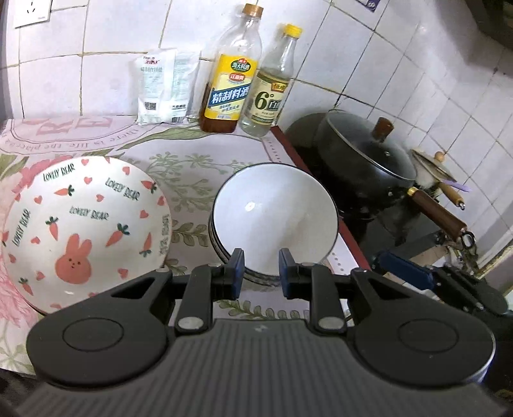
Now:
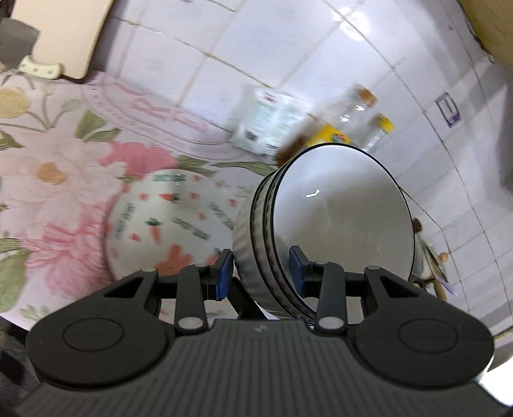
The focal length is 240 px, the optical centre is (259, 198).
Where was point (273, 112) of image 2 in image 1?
[161, 72]
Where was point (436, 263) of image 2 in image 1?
[434, 166]
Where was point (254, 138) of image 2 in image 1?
[155, 106]
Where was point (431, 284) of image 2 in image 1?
[439, 190]
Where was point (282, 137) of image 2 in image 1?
[185, 92]
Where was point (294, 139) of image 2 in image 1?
[203, 90]
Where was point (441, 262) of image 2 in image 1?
[439, 164]
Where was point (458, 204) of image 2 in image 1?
[430, 97]
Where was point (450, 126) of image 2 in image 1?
[373, 10]
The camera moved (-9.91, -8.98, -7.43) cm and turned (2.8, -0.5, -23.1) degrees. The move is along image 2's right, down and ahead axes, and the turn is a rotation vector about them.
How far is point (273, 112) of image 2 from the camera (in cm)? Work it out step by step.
Match in image 1: (161, 72)
Lens distortion: too large to triangulate
Estimated depth ~ 44.8 cm
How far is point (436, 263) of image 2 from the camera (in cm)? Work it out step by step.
Match in image 1: (434, 166)
Lens distortion: too large to triangulate
Estimated depth ~ 70.0 cm
